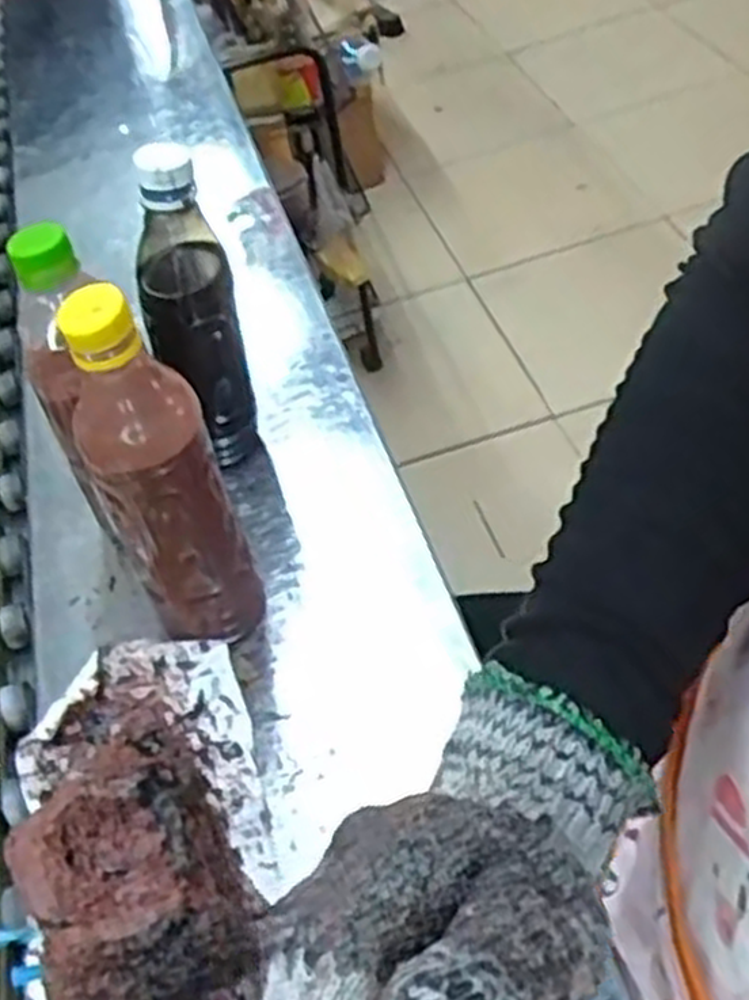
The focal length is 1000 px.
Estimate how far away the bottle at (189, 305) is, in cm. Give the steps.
Edges: (164, 141), (225, 470)
Actual size ≈ 19.2 cm
Apparent size = √((225 - 164)² + (470 - 141)²) = 335 px
Depth = focal length · actual size / apparent size = 1000 · 19.2 / 335 = 57.3 cm
